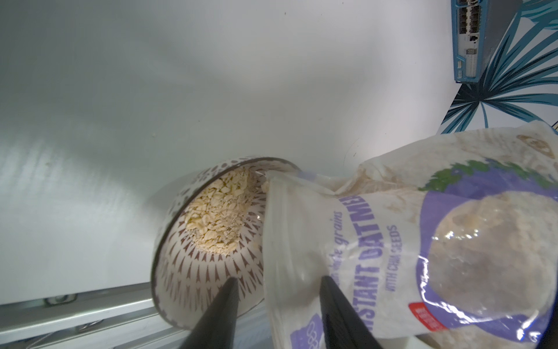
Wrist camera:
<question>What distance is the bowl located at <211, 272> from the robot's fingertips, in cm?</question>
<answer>8.1 centimeters</answer>
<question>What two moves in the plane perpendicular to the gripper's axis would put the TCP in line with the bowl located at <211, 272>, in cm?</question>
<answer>5.3 centimeters left, 4.5 centimeters down</answer>
